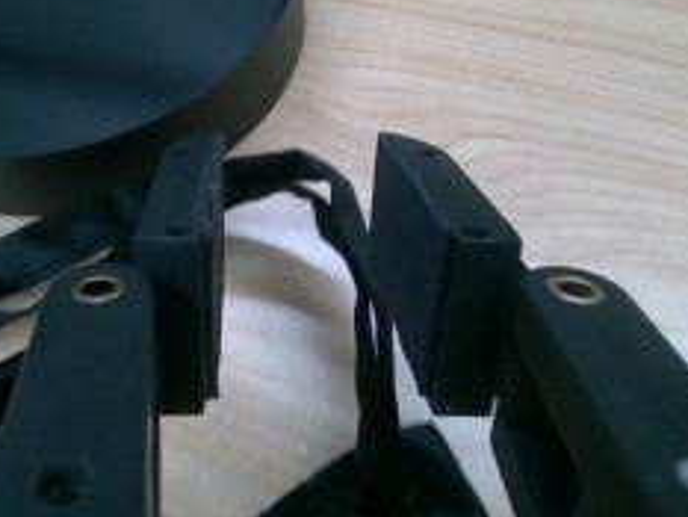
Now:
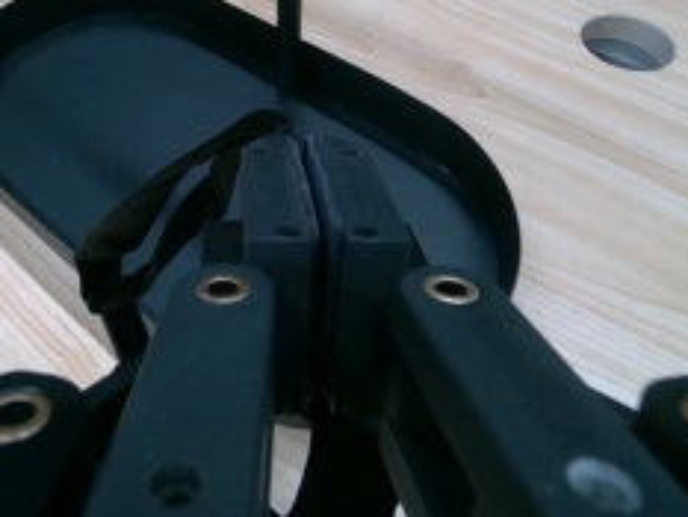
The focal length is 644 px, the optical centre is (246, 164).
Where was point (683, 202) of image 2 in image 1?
out of view
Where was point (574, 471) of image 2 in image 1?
on the gripper
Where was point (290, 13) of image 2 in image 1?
out of view
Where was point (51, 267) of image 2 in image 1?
out of view
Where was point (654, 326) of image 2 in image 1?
[484, 13]
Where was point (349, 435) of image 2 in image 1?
on the gripper
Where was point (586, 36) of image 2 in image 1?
out of view
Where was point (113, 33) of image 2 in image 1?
out of view
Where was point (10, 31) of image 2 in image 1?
out of view
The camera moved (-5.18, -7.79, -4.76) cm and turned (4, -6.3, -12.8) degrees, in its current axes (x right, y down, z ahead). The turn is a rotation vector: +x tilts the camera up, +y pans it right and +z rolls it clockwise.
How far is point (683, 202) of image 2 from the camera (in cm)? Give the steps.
Match in image 1: out of view, so can't triangulate
Depth ≈ 28.9 cm
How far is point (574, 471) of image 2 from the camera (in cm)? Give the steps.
Match in image 1: it moves with the camera, so can't triangulate
Depth ≈ 4.7 cm
